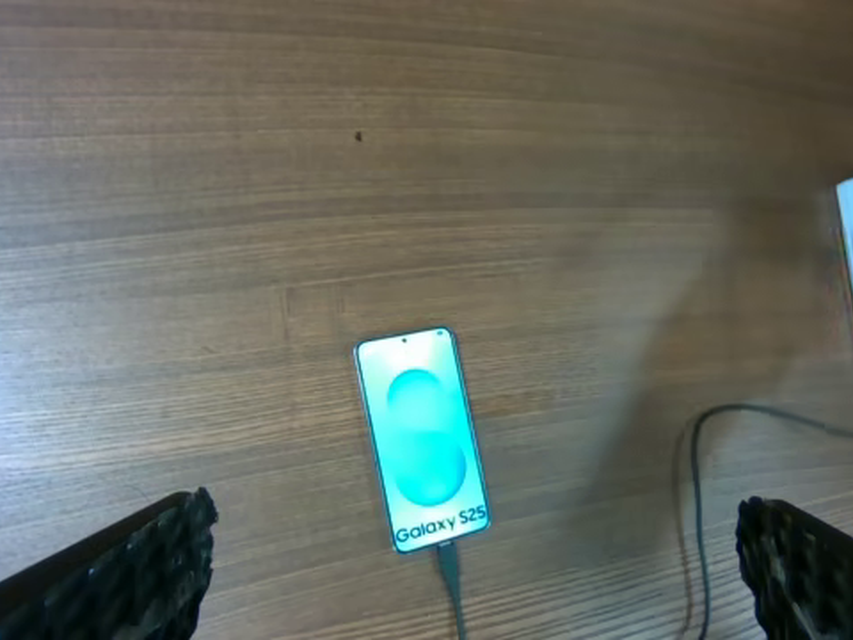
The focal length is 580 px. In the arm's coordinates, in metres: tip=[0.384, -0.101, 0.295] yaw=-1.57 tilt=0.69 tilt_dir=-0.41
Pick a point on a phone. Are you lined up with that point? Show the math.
Phone: at (411, 384)
Going straight down, the gripper lands at: (338, 445)
Error right in the image ≈ 0.047 m
Error up in the image ≈ 0.042 m
Image right, in the arm's axes = (cos(yaw), sin(yaw)) = (cos(-1.57), sin(-1.57)) = (0.001, -1.000)
Image up, in the arm's axes = (-sin(yaw), cos(yaw)) = (1.000, 0.001)
Move = error right × image right + error up × image up = 0.047 × (0.001, -1.000) + 0.042 × (1.000, 0.001) = (0.042, -0.047) m
New position = tip + move = (0.384, -0.101) + (0.042, -0.047) = (0.426, -0.148) m
Length of the move = √(0.042² + (-0.047)²) = 0.063 m
Lined up (within 0.02 m)? 0.063 ≥ 0.02, so no
